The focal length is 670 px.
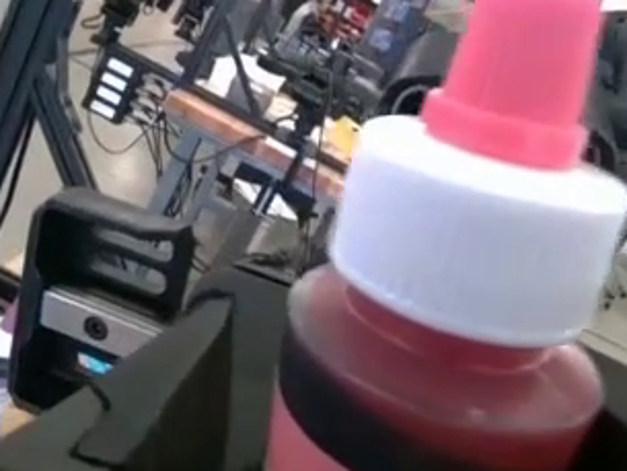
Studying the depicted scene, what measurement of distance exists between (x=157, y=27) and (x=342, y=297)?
2468 mm

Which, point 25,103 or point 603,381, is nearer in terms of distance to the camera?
point 603,381

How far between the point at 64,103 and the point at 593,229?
533 millimetres

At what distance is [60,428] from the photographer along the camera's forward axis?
65mm

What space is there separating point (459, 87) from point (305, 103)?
198.3 cm

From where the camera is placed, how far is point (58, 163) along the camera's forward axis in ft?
1.77

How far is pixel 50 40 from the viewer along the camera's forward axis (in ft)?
1.69

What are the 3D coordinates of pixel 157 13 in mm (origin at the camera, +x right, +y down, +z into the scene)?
(-486, -691, 2044)

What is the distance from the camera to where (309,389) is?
2.89 inches

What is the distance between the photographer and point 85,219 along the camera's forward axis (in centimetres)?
15.5

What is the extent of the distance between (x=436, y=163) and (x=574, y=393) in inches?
1.18

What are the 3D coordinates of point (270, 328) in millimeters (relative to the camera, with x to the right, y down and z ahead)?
(-8, 18, 129)

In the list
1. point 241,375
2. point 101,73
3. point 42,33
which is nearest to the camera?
point 241,375

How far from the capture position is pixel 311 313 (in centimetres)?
7.7

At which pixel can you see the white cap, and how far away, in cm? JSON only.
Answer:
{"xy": [477, 237], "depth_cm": 6.5}

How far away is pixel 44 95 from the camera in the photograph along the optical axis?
0.53 m

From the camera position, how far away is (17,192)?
58.4 centimetres

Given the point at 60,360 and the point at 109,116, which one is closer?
the point at 60,360
